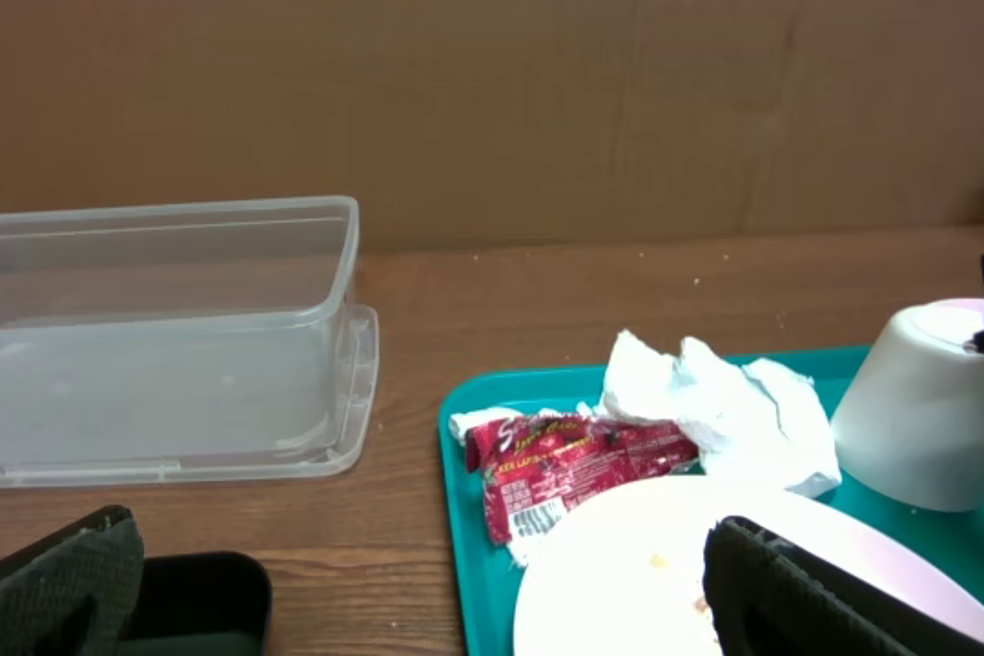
finger-to-white cup at pixel (921, 418) gap: 30.2 cm
